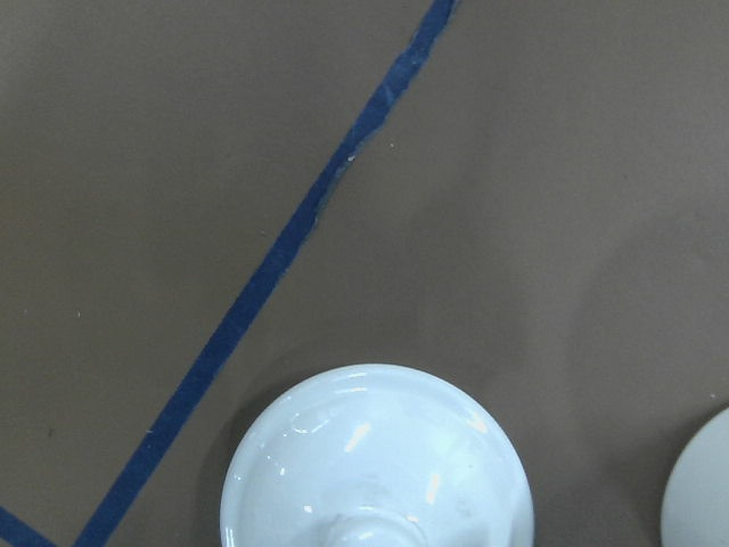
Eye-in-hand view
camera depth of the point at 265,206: 19.4 centimetres
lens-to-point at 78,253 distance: 19.7 centimetres
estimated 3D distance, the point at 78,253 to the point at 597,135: 19.5 centimetres
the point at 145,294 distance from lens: 19.5 centimetres
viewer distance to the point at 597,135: 19.1 centimetres
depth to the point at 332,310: 19.3 centimetres
